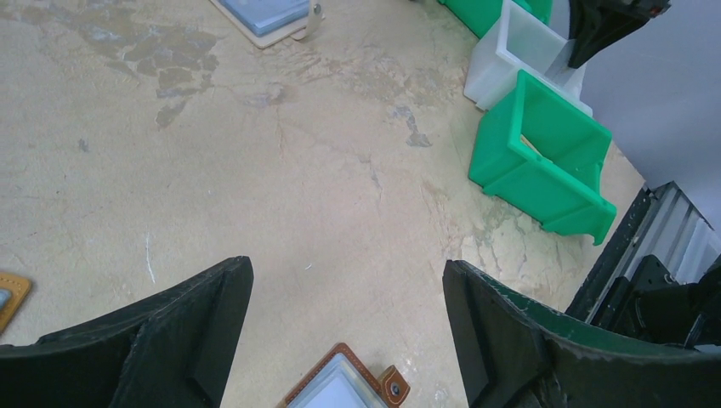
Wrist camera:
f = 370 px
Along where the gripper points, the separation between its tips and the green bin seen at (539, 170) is 18.7 centimeters.
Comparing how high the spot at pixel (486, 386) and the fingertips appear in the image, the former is lower.
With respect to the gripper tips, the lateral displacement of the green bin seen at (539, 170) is 17.9 centimeters right.
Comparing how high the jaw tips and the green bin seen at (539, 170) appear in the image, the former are lower.
